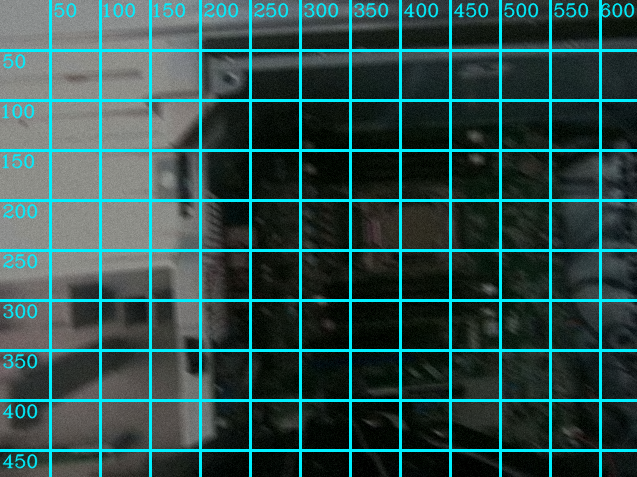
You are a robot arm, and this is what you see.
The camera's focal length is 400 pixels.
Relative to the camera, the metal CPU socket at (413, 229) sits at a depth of 35.3 cm.
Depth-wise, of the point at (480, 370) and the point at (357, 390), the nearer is the point at (357, 390).
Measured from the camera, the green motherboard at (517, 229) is 36.1 cm away.
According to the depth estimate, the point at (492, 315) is 35.8 cm from the camera.
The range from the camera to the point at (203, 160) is 22.3 cm.
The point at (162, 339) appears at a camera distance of 36.4 cm.
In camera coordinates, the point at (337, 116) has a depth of 32.4 cm.
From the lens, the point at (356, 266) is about 35.6 cm away.
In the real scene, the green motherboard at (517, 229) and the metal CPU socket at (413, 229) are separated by 10.0 cm, point to point.
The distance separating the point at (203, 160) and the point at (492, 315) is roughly 28.5 cm.
